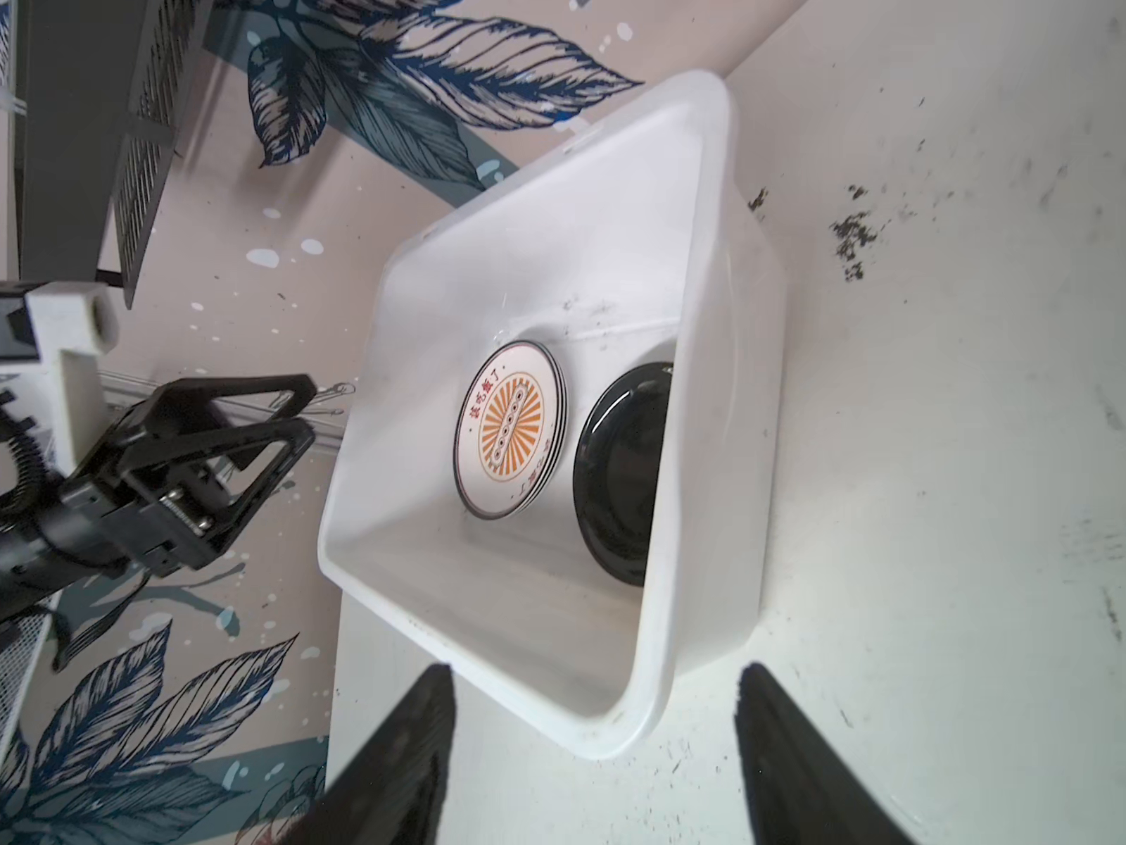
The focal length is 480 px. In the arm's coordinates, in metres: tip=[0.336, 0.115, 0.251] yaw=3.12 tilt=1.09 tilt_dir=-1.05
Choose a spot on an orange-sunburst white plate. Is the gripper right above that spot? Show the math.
Orange-sunburst white plate: pixel (510, 424)
Where the gripper would land: (907, 648)
Offset right in the picture: about -0.318 m
Offset up in the picture: about 0.202 m
Picture right, in the arm's axes = (cos(yaw), sin(yaw)) = (cos(3.12), sin(3.12)) = (-1.000, 0.022)
Picture up, in the arm's axes = (-sin(yaw), cos(yaw)) = (-0.022, -1.000)
Move = offset right * picture right + offset up * picture up = -0.318 * (-1.000, 0.022) + 0.202 * (-0.022, -1.000) = (0.314, -0.209) m
Target = tip + move = (0.336, 0.115) + (0.314, -0.209) = (0.650, -0.094) m
Length of the move = sqrt(0.314^2 + (-0.209)^2) = 0.377 m
Lined up (within 0.02 m)? 0.377 >= 0.02, so no
